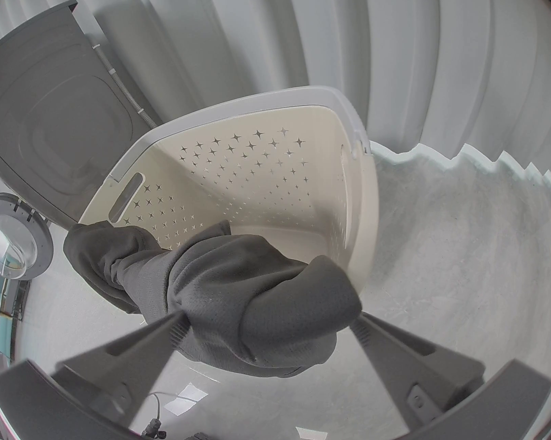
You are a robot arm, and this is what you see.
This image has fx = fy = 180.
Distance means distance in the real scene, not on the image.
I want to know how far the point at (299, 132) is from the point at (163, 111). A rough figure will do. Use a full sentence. As the crow flies, the point at (299, 132) to the point at (163, 111) is 57 cm.
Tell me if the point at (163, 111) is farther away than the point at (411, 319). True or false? true
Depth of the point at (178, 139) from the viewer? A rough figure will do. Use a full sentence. The depth of the point at (178, 139) is 29 cm.
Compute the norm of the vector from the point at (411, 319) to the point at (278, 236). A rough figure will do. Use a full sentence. Measured point to point, the point at (411, 319) and the point at (278, 236) are 38 cm apart.
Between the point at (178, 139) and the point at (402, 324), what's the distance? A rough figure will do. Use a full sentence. A string stretched from the point at (178, 139) to the point at (402, 324) would measure 60 cm.
